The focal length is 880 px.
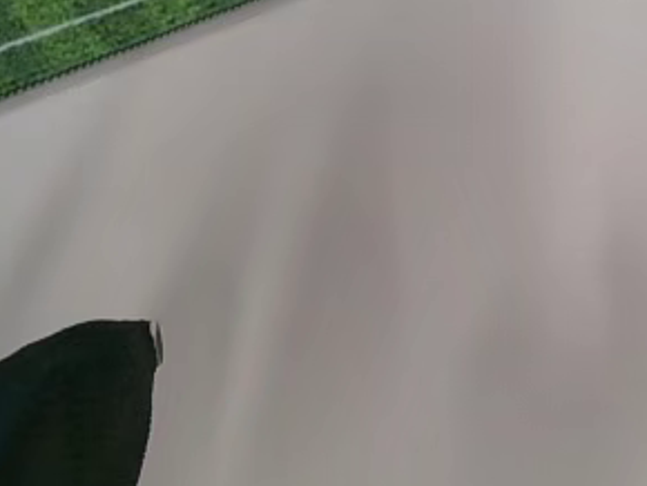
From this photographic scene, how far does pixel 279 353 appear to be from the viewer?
0.173 meters

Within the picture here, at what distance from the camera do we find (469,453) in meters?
0.158

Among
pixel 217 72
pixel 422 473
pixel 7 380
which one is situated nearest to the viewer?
pixel 7 380

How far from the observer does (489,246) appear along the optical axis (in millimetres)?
185

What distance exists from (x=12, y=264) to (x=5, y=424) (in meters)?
0.121

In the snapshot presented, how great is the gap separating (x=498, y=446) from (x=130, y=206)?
94mm

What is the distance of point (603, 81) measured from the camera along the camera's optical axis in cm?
21.3

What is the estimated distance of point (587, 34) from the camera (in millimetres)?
223

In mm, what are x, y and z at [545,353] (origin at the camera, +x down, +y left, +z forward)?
(22, -44, 169)

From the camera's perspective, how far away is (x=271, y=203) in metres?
0.195

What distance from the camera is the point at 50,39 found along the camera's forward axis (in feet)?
0.743

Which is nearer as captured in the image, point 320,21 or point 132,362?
point 132,362

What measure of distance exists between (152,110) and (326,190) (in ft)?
0.155

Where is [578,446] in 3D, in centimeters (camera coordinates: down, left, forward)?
(3.8, -4.7, 15.8)

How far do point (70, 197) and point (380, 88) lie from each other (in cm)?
7.5

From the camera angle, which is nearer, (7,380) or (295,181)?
(7,380)

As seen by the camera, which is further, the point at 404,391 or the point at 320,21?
the point at 320,21

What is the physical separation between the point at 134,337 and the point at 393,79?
0.133m

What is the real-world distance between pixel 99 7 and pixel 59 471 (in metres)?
0.179

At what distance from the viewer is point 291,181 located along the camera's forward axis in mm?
198

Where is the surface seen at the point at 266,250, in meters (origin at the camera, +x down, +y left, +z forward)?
(0.002, 0.011, 0.188)

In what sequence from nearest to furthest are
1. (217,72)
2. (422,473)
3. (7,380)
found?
(7,380), (422,473), (217,72)

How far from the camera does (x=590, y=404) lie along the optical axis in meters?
0.162
